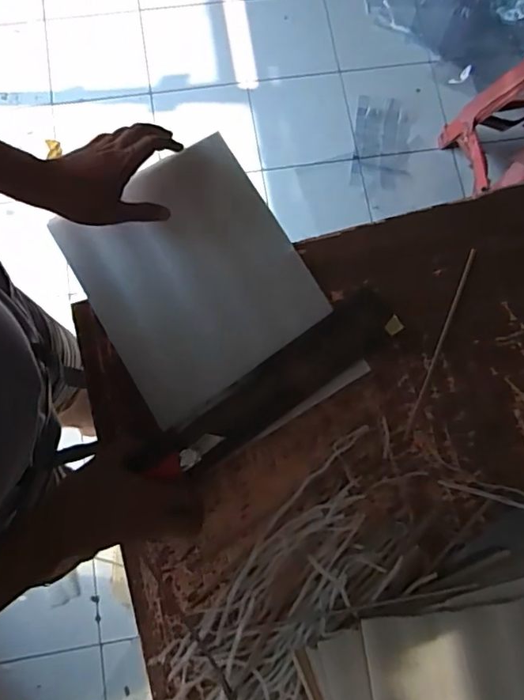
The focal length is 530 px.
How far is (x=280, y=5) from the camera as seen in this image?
169.6 centimetres

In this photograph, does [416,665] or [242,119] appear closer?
[416,665]

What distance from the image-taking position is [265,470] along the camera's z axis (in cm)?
58.1

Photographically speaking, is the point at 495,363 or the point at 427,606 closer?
the point at 427,606

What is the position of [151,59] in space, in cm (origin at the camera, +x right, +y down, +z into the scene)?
(-35.6, -93.3, 162.6)

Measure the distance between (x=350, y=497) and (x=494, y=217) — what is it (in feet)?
1.19

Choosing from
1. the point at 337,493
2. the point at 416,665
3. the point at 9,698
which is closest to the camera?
the point at 416,665

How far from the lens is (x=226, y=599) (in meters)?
0.56

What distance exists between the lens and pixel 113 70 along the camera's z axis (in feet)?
5.31

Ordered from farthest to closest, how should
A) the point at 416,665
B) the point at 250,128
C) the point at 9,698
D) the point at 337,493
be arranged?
the point at 250,128
the point at 9,698
the point at 337,493
the point at 416,665

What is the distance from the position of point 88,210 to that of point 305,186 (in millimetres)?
1170

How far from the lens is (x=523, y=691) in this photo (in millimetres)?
509

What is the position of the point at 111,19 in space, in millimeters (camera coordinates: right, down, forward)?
(-485, -1067, 1619)

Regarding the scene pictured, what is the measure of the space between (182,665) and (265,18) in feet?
5.98

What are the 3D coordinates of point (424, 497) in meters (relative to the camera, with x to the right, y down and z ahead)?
(0.172, 0.156, 0.585)

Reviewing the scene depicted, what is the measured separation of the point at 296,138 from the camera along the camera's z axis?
1627 mm

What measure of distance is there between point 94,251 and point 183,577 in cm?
36.5

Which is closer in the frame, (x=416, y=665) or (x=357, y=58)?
(x=416, y=665)

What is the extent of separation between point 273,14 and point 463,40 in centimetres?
63.7

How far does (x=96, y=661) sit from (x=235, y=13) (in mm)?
1958

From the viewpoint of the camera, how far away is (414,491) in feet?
1.93

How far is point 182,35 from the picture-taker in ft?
5.39

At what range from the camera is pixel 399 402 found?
1.962 feet
